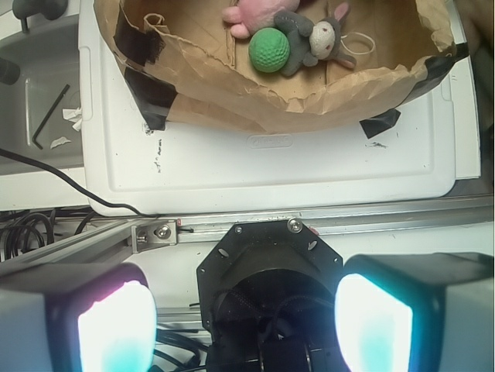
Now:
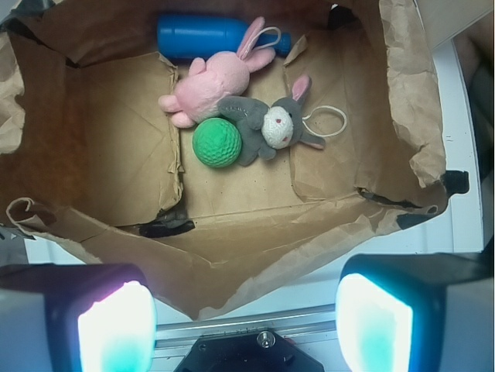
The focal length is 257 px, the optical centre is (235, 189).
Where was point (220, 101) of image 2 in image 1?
[276, 13]
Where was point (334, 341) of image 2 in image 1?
[351, 235]
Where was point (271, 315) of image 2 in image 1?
[298, 208]
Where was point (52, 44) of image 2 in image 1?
out of view
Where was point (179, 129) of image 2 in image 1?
[236, 40]
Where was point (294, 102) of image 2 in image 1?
[336, 21]
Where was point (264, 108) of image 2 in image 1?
[312, 23]
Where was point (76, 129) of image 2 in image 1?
hidden
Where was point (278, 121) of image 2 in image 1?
[325, 30]
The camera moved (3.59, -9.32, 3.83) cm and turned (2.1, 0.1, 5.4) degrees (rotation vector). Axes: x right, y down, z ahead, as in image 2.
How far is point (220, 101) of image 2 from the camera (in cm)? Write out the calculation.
Match in image 1: (276, 13)
Lens distortion: too large to triangulate
Depth by eye: about 20.8 cm
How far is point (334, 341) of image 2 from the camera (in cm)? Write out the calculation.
Match in image 1: (351, 235)
Lens distortion: too large to triangulate
Depth by eye: about 22.5 cm
